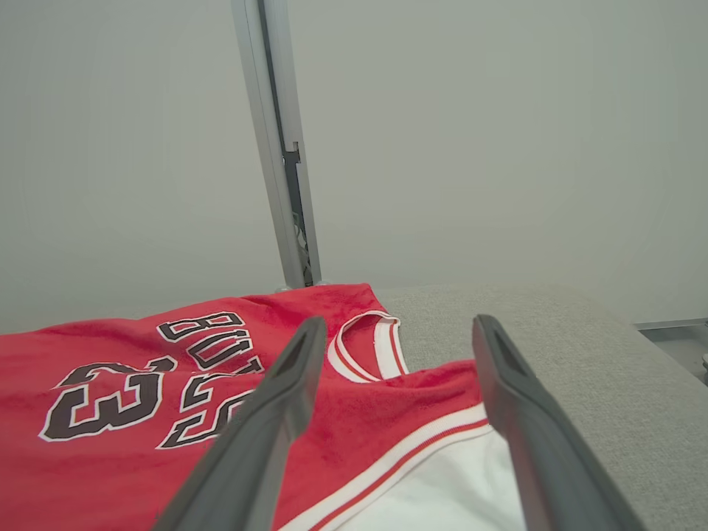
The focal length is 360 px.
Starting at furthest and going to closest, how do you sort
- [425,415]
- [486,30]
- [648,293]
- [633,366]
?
[648,293] > [486,30] > [633,366] > [425,415]

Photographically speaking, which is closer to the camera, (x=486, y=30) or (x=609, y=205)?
(x=486, y=30)

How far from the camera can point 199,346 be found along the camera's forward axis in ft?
0.95

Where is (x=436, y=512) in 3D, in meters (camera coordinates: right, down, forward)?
(0.040, 0.120, 0.173)

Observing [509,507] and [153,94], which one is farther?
[153,94]

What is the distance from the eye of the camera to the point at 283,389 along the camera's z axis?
0.08m

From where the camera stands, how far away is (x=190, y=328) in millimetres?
298

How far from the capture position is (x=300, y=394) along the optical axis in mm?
81

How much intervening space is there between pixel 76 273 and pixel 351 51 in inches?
24.02

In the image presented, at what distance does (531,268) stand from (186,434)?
0.68 metres

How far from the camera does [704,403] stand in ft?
0.77

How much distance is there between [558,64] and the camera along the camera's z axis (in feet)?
1.82

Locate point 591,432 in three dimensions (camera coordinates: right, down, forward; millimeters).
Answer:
(152, 108, 217)

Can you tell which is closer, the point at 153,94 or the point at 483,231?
the point at 153,94

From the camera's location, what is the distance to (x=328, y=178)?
2.114ft

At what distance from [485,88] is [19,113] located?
723mm

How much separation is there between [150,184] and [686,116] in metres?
0.94

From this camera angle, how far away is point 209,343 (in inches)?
11.35

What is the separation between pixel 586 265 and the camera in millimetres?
710

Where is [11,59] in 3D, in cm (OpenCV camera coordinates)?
(-49.4, -29.8, 54.6)

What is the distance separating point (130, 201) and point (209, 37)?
0.962 feet

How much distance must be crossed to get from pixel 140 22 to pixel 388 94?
0.37 meters

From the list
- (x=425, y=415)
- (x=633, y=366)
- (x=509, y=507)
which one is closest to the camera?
(x=509, y=507)
